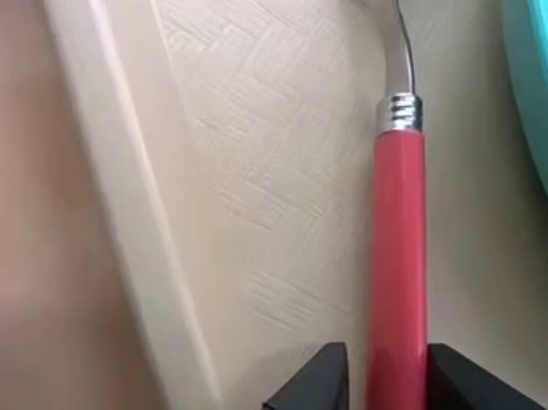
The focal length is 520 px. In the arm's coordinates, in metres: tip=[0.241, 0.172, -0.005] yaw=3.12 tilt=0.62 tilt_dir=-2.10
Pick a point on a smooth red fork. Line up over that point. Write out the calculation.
Smooth red fork: pixel (396, 276)
Going straight down, the gripper lands at: (399, 370)
Offset right in the image ~ -0.004 m
Offset up in the image ~ 0.018 m
Image right, in the arm's axes = (cos(yaw), sin(yaw)) = (cos(3.12), sin(3.12)) = (-1.000, 0.022)
Image up, in the arm's axes = (-sin(yaw), cos(yaw)) = (-0.022, -1.000)
Move = offset right * image right + offset up * image up = -0.004 * (-1.000, 0.022) + 0.018 * (-0.022, -1.000) = (0.004, -0.018) m
Goal = tip + move = (0.241, 0.172) + (0.004, -0.018) = (0.245, 0.154) m
Distance to move = sqrt(0.004**2 + (-0.018)**2) = 0.018 m
Lined up already (within 0.02 m)? 0.018 < 0.02, so yes
